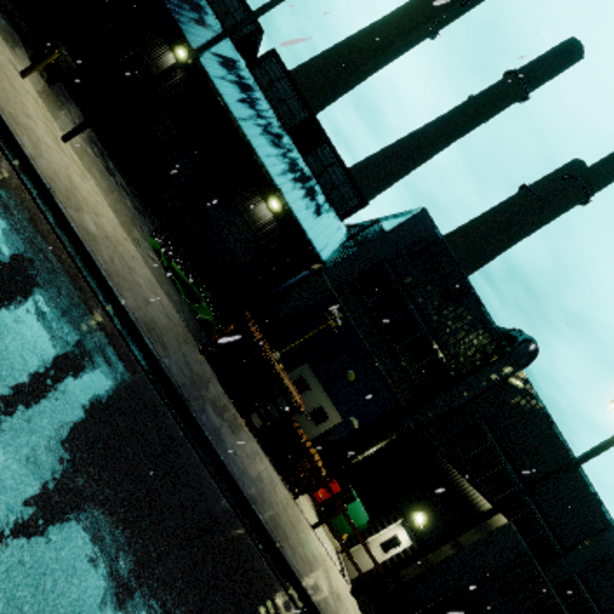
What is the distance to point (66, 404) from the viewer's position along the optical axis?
6.63 m

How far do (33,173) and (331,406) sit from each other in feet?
56.0

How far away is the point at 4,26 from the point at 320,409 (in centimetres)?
1883

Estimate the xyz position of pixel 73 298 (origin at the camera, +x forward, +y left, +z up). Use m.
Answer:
(9.05, 4.02, 0.16)

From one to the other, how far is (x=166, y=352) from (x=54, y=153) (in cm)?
561

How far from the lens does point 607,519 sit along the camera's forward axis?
26429 mm

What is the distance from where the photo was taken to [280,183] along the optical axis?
25042 mm

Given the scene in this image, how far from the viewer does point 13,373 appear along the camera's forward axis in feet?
19.0

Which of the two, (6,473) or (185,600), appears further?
(185,600)

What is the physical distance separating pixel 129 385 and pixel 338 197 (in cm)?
2640

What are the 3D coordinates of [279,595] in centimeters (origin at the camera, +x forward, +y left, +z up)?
(1076, 61, -546)

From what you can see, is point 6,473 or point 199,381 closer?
point 6,473

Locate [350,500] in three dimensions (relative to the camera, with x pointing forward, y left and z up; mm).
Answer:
(20316, -1370, -6792)

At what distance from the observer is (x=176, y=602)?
21.5ft

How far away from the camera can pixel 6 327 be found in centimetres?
619

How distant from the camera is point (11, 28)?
59.6 ft

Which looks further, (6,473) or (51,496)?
(51,496)

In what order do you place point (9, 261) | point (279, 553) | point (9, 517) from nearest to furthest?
point (9, 517)
point (9, 261)
point (279, 553)

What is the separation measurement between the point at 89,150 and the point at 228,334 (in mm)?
9123

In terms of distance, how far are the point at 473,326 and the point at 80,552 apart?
2169 centimetres

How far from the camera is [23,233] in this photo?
333 inches

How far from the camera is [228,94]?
24.6 m

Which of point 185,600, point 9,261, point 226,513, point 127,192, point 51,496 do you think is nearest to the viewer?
point 51,496
